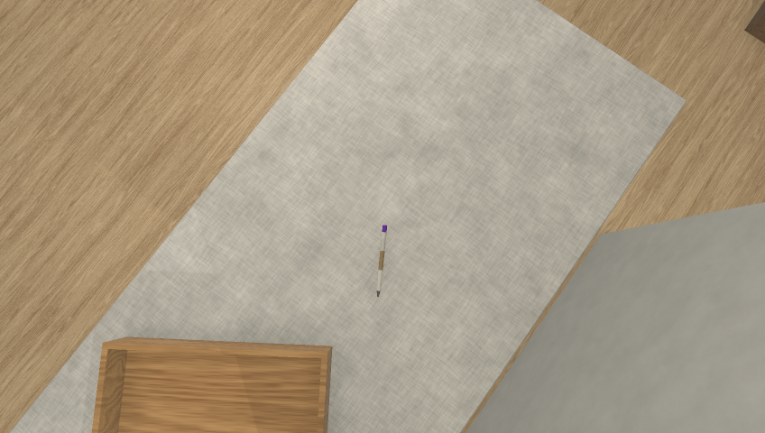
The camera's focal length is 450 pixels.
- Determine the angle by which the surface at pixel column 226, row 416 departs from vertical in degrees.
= 90
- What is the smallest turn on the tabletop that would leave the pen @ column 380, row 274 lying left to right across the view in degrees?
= 84
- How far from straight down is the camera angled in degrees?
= 8
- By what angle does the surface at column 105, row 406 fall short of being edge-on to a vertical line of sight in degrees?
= 1
